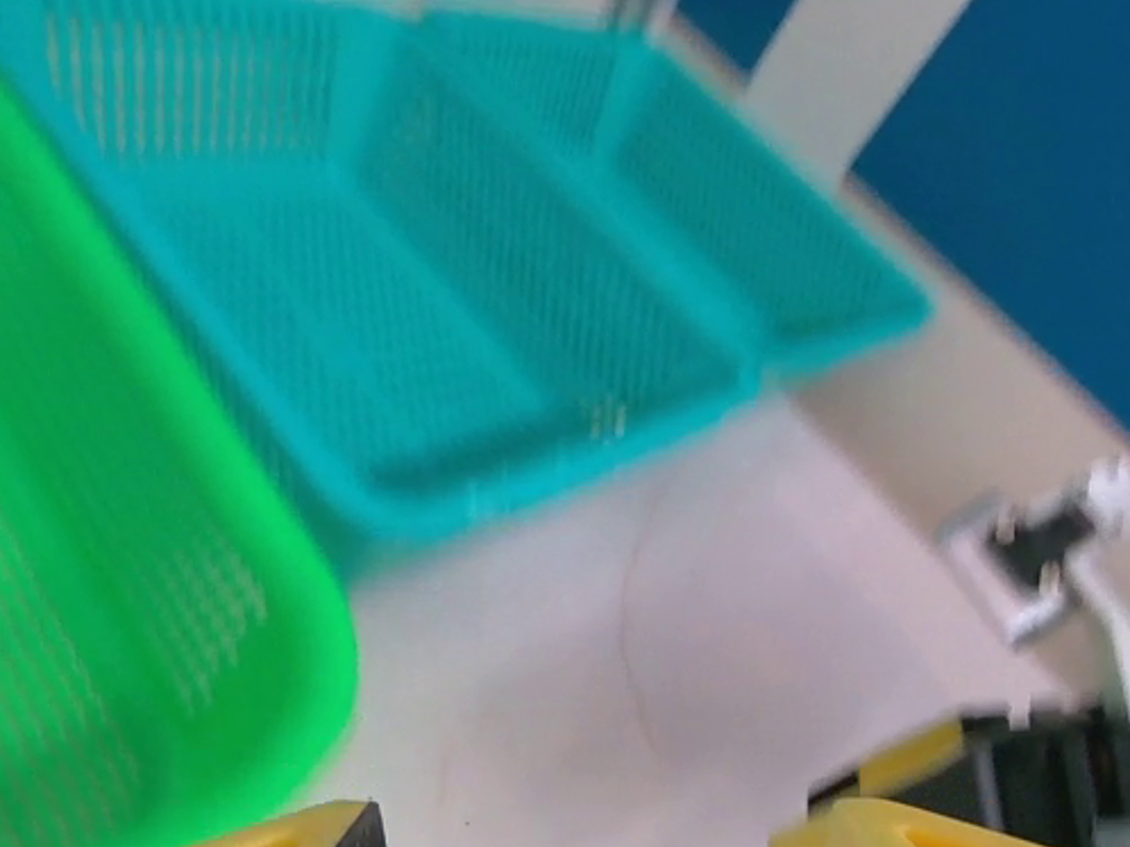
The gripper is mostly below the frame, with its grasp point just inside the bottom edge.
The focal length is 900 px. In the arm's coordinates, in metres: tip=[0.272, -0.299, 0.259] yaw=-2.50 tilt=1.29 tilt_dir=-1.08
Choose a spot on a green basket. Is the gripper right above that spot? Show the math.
Green basket: at (112, 643)
Going straight down, the gripper lands: below the picture
Offset right in the picture: about -0.083 m
Offset up in the picture: about 0.153 m
Picture right, in the arm's axes = (cos(yaw), sin(yaw)) = (cos(-2.50), sin(-2.50)) = (-0.801, -0.598)
Picture up, in the arm's axes = (-sin(yaw), cos(yaw)) = (0.598, -0.801)
Move = offset right * picture right + offset up * picture up = -0.083 * (-0.801, -0.598) + 0.153 * (0.598, -0.801) = (0.158, -0.073) m
New position = tip + move = (0.272, -0.299) + (0.158, -0.073) = (0.430, -0.372) m
Distance to move = sqrt(0.158^2 + (-0.073)^2) = 0.174 m
Lined up (within 0.02 m)? 0.174 >= 0.02, so no
